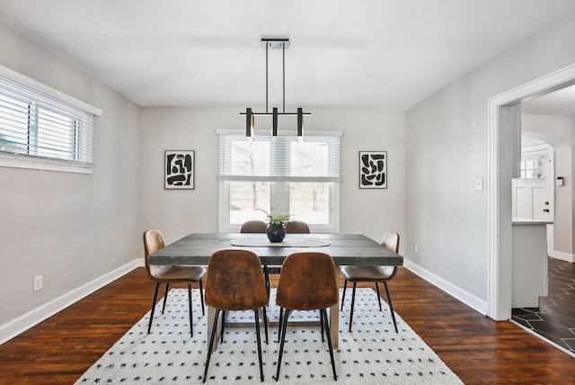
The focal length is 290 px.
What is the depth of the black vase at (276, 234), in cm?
249.0
